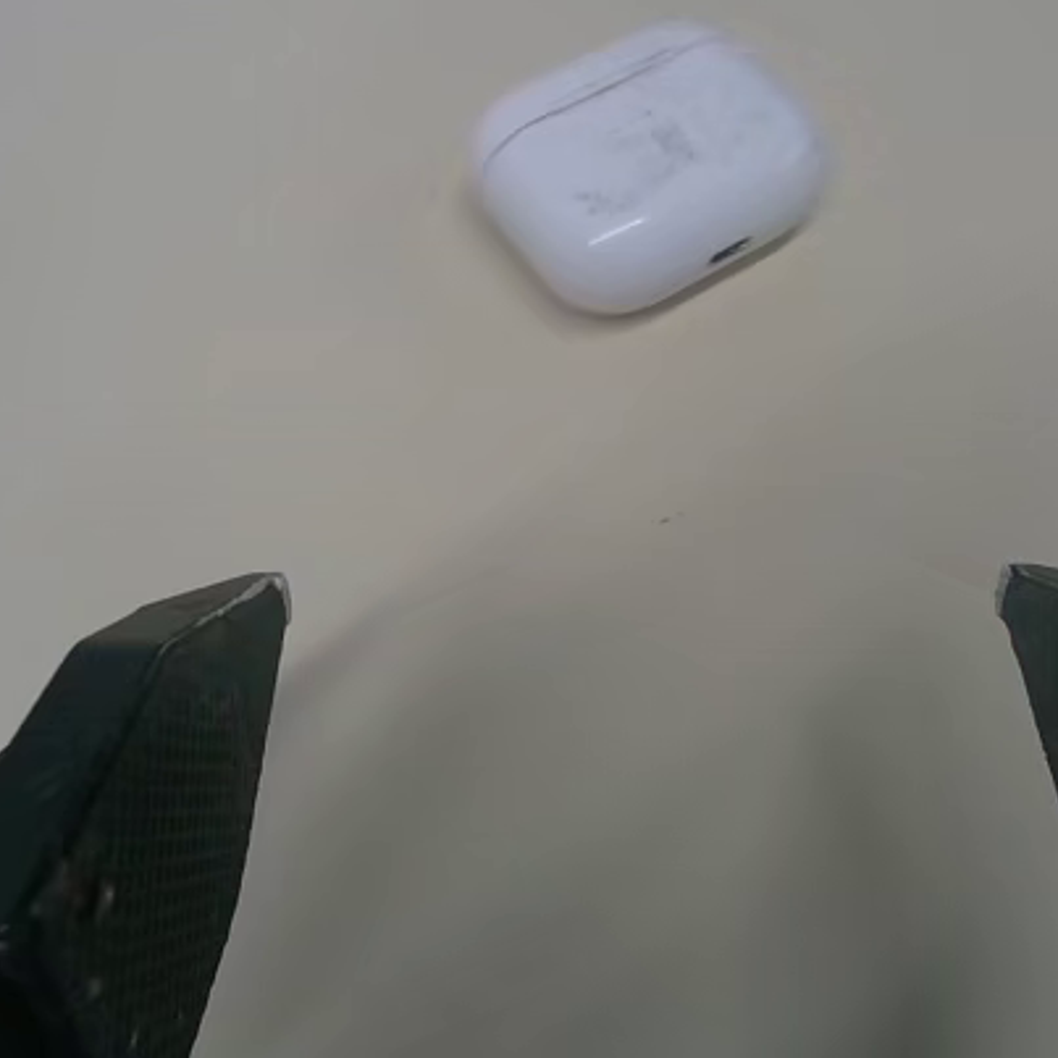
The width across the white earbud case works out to 4.9 cm.
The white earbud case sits 14.8 cm from the camera.
